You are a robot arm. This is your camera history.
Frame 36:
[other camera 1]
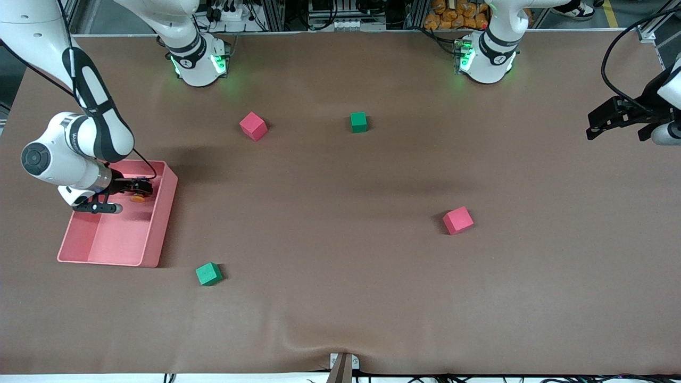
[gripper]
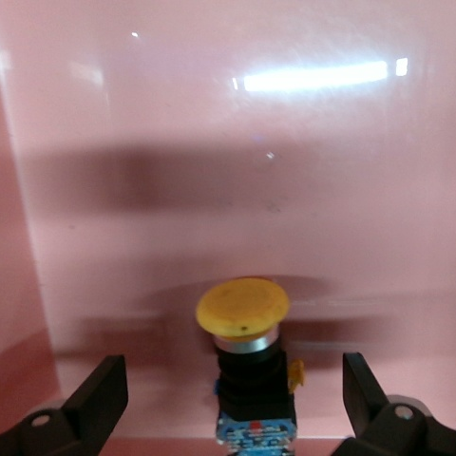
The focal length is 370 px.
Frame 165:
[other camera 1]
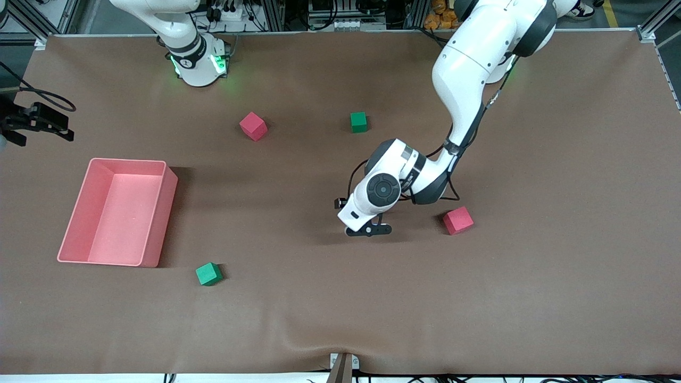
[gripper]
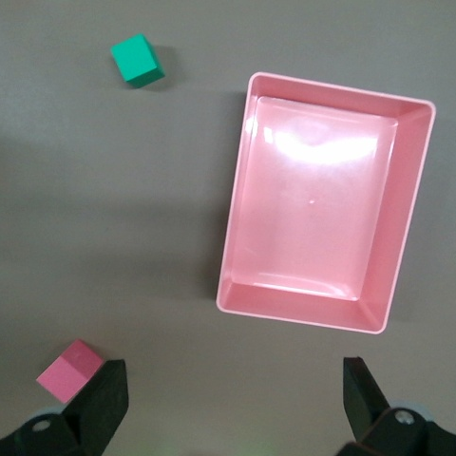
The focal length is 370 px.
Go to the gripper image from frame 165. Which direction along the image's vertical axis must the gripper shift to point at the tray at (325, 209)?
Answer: Up.
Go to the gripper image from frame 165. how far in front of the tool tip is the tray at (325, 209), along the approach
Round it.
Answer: Roughly 43 cm.
